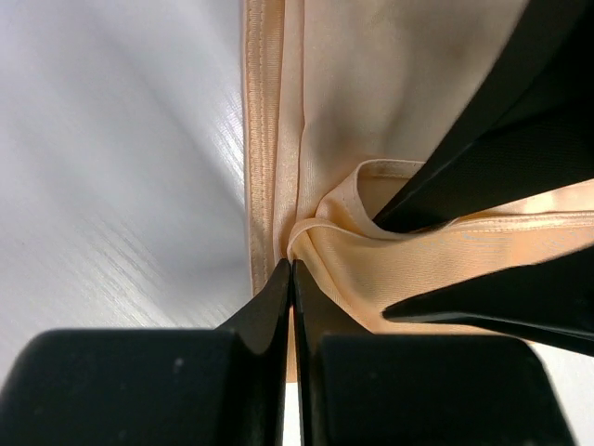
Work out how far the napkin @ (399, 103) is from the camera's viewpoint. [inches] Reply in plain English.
5.8 in, roughly.
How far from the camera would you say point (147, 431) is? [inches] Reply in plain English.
Approximately 1.1 in.
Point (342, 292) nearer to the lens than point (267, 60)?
No
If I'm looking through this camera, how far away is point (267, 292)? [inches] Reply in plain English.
That's 4.3 in.
